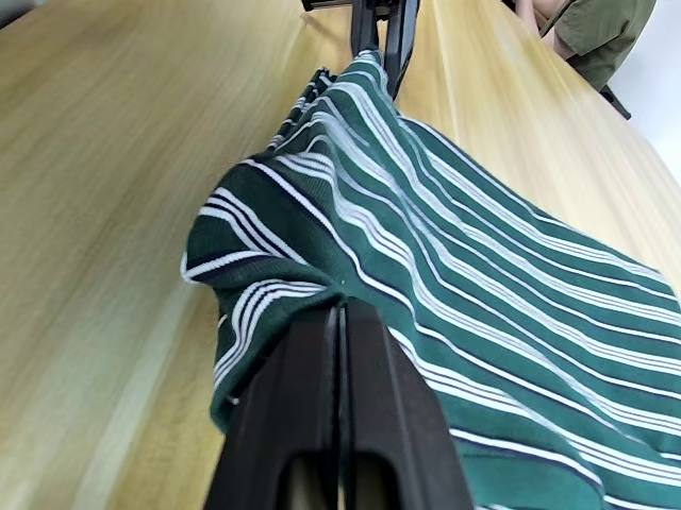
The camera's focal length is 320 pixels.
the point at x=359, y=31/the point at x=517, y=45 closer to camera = The point at x=359, y=31
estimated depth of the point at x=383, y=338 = 3 in
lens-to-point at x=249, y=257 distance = 4 in
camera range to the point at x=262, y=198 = 4 in
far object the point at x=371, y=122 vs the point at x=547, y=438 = The point at x=371, y=122
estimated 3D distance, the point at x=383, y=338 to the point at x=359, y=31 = 9 in
